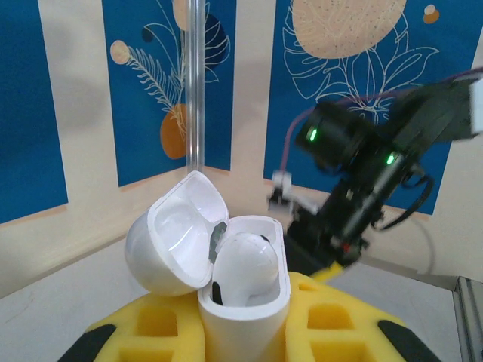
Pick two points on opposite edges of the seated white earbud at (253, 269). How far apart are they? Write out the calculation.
Actual span ≈ 1.5 cm
Edges: (213, 269), (278, 269)
Apparent span = 278 - 213 = 65 px
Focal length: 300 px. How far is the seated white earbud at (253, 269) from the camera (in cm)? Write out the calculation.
Distance from the camera = focal length * actual span / apparent span = 300 * 1.5 / 65 = 6.9 cm
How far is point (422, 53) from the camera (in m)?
0.590
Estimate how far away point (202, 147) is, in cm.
92.7
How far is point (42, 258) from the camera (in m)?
0.595
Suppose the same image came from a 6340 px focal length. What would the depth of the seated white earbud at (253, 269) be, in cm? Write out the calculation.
Distance from the camera = focal length * actual span / apparent span = 6340 * 1.5 / 65 = 146.3 cm
